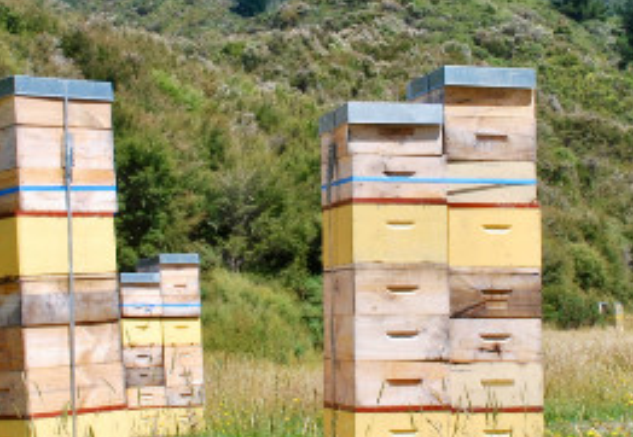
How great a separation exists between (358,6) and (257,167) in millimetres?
32292

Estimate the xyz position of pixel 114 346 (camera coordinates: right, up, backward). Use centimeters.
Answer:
(-122, -77, -784)

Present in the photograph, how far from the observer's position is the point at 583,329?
91.3 feet

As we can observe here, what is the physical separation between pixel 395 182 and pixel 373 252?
40cm

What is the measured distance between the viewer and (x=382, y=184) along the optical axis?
6.96 m

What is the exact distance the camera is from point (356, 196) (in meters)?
6.91

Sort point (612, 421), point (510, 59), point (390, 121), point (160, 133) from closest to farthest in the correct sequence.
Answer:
point (390, 121), point (612, 421), point (160, 133), point (510, 59)

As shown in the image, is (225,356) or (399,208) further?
(225,356)

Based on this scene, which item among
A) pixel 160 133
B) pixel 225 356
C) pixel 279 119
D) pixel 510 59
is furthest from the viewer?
pixel 510 59

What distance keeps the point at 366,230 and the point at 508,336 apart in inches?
39.6

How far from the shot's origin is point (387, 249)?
6949mm

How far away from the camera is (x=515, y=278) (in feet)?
23.5

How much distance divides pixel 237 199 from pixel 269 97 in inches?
454

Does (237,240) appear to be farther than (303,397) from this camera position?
Yes

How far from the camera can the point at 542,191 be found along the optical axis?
43601mm

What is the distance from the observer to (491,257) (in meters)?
7.15

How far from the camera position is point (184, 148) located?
1229 inches

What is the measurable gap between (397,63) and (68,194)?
1811 inches

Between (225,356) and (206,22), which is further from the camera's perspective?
(206,22)

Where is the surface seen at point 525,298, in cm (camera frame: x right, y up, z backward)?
(116, -44, -716)

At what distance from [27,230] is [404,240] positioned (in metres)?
2.22

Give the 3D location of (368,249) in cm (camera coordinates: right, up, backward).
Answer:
(28, -17, -692)

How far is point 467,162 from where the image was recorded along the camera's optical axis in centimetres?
713
